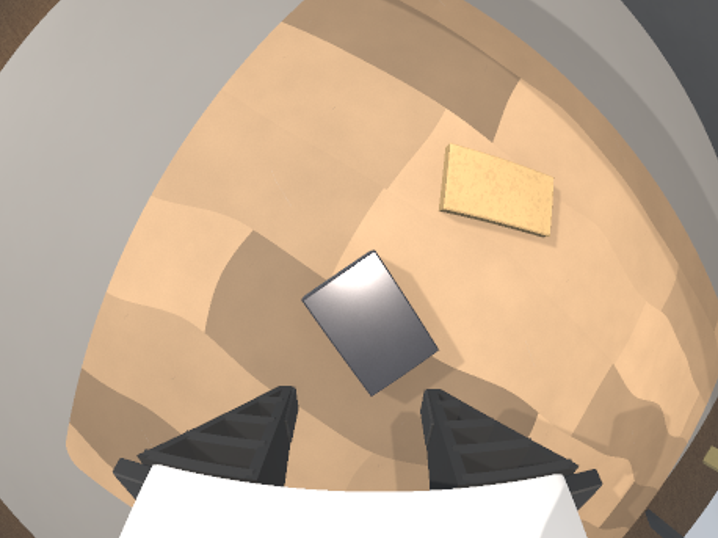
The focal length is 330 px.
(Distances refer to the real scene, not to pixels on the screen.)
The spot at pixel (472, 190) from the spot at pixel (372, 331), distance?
3.1 in
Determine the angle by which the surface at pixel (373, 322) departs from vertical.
90 degrees
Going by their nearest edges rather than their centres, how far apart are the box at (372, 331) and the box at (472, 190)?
1.5 in
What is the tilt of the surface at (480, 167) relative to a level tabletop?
0 degrees
